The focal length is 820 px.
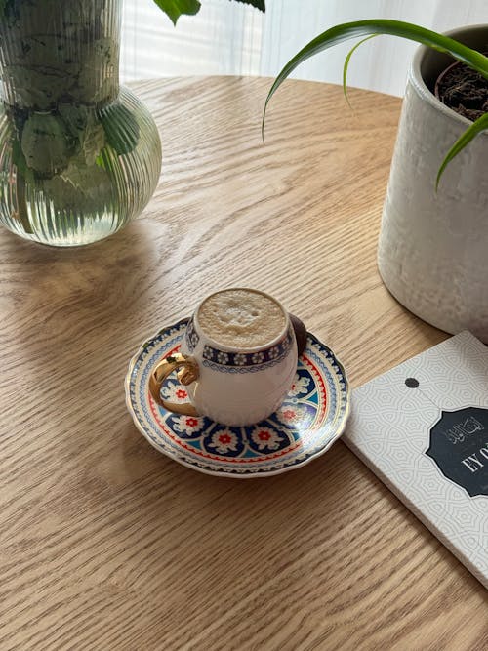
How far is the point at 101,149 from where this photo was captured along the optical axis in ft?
2.36

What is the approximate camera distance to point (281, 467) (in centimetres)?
59

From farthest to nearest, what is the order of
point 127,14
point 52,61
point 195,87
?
point 127,14 → point 195,87 → point 52,61

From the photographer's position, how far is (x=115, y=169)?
2.41ft

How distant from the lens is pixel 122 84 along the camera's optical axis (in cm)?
83

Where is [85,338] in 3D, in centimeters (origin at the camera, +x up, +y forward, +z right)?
(-1, 71, -14)

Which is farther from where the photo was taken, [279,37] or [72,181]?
[279,37]

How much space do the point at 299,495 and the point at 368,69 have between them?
4.50 feet

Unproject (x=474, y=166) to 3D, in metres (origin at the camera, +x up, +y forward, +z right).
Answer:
(0.12, 0.63, 0.18)

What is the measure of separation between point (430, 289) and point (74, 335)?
0.32 m

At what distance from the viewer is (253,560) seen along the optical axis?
0.55 m

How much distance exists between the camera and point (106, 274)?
776mm

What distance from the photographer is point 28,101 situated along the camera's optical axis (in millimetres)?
668

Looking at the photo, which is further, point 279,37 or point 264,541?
point 279,37

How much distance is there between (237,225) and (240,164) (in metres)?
0.11

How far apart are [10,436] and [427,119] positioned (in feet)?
1.34

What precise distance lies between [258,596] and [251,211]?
17.2 inches

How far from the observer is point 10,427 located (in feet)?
2.07

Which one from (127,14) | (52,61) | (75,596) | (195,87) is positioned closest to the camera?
(75,596)

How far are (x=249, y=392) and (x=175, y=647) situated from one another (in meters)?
0.18

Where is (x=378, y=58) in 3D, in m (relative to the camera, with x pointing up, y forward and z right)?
(0.57, 1.74, 0.29)

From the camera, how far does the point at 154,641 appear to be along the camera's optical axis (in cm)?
50

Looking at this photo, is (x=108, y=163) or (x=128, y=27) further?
(x=128, y=27)
